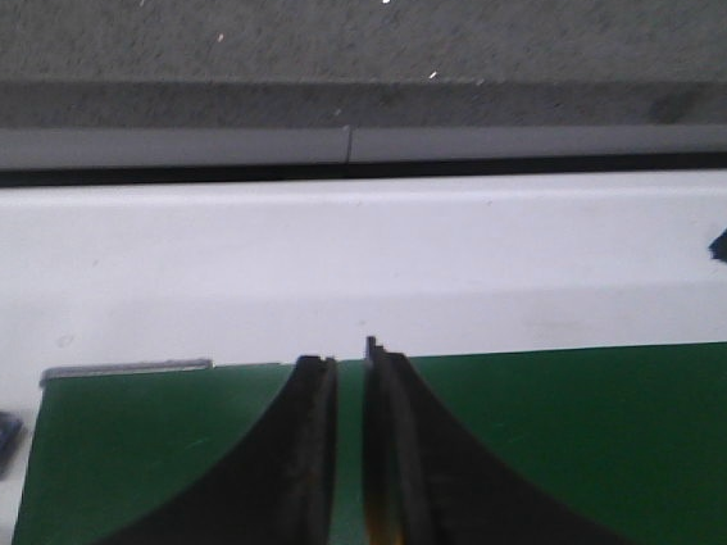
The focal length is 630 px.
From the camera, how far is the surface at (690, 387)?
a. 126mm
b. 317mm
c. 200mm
b

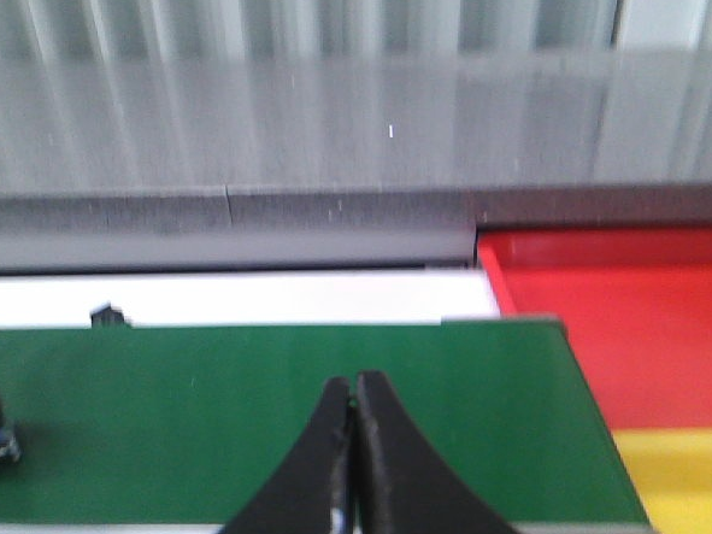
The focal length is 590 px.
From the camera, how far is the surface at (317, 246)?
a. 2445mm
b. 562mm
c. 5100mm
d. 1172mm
b

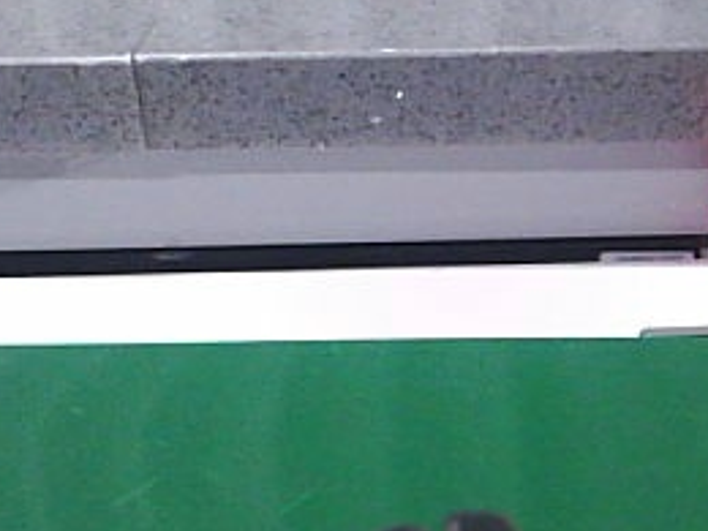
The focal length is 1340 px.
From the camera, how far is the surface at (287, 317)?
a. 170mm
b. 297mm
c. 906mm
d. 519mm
d

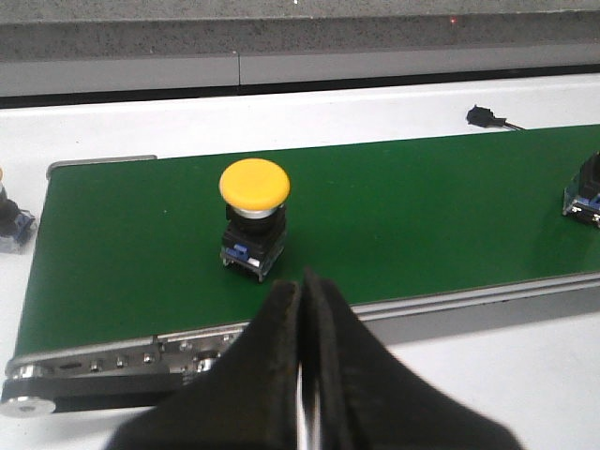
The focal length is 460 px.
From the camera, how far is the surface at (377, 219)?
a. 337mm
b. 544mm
a

